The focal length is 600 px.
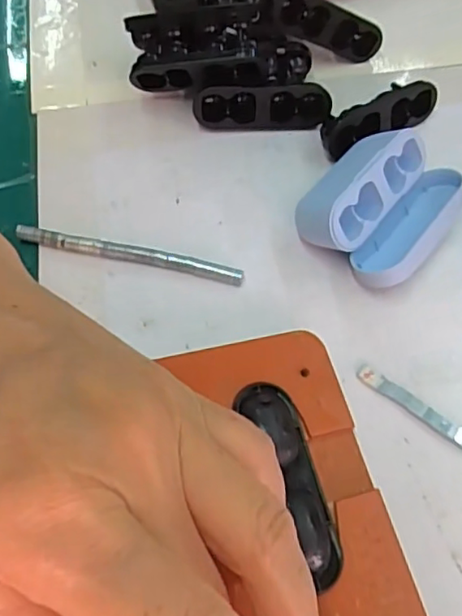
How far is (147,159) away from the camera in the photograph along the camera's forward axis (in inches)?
10.58

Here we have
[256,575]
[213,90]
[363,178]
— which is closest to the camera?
[256,575]

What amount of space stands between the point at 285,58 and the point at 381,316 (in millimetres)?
134

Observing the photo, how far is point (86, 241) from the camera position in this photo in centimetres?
24.2

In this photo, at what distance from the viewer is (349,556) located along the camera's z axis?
187mm

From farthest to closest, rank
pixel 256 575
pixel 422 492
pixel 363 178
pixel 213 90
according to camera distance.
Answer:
pixel 213 90, pixel 363 178, pixel 422 492, pixel 256 575

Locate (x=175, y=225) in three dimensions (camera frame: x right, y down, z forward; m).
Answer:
(-0.023, -0.035, 0.250)

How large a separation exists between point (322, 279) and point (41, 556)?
0.509 ft

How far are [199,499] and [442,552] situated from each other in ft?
0.33

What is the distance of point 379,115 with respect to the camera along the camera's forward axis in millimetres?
261

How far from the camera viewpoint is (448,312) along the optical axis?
0.761 ft

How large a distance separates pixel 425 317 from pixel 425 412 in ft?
0.12

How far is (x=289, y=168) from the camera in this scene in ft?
0.88

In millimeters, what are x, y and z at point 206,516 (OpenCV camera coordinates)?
(-5, 45, 137)

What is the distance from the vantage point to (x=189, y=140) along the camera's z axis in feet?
0.90

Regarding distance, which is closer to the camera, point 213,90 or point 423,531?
point 423,531

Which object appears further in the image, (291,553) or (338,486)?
(338,486)

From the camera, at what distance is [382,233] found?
0.24 m

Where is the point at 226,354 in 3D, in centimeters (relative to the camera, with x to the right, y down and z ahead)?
(-0.1, 1.5, 21.2)

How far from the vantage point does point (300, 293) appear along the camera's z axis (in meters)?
0.24

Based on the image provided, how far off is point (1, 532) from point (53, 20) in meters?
0.28

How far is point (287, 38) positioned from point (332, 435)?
186 millimetres

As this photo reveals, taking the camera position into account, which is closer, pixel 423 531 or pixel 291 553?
pixel 291 553
